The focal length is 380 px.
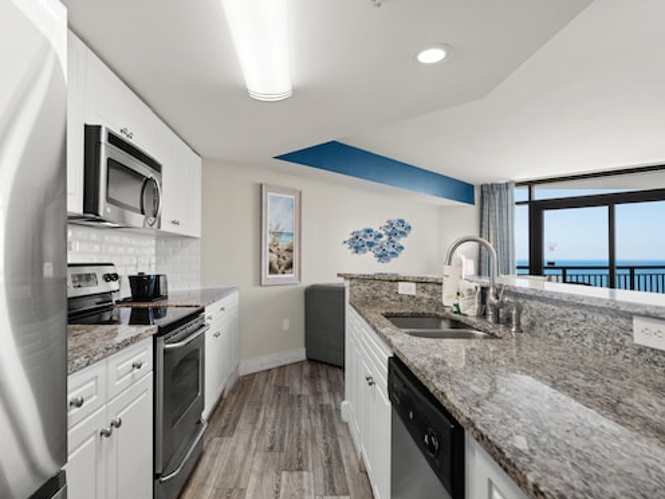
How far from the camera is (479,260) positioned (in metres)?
6.57

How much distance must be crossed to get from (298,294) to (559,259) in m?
4.30

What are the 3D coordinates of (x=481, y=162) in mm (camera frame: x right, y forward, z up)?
(1940, 5243, 1132)

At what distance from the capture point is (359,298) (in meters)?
2.73

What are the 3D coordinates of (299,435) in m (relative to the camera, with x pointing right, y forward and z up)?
(-0.23, 2.51, -1.24)

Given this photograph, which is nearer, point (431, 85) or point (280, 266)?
point (431, 85)

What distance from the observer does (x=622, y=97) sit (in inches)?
127

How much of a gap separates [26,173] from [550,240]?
688cm

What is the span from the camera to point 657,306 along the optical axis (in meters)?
1.05

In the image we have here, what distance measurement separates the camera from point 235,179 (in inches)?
154

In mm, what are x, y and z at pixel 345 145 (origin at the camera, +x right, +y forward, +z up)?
(124, 4379, 1172)

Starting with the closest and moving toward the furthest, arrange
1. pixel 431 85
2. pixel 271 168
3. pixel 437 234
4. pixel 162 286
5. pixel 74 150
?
pixel 74 150, pixel 431 85, pixel 162 286, pixel 271 168, pixel 437 234

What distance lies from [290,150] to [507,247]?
4436mm

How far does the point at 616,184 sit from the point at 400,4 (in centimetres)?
577

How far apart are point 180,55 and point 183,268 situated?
2.13 meters

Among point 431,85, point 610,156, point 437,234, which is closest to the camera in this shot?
point 431,85

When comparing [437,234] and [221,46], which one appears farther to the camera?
[437,234]

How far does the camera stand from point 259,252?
4.09m

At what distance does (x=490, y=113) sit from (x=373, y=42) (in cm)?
218

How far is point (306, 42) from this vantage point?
68.0 inches

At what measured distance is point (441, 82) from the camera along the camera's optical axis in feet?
7.14

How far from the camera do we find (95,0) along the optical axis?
4.55ft

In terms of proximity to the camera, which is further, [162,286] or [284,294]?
[284,294]
